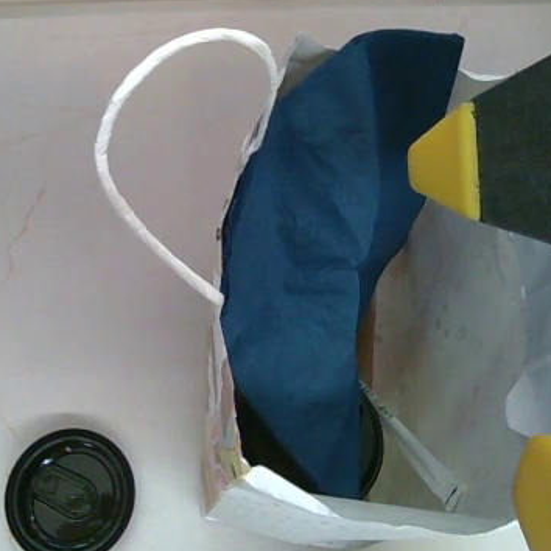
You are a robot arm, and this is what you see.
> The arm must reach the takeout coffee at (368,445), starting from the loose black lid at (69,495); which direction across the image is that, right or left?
right
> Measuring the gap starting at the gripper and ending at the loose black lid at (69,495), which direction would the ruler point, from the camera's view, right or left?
left
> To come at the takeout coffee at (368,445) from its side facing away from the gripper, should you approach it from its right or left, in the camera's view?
right
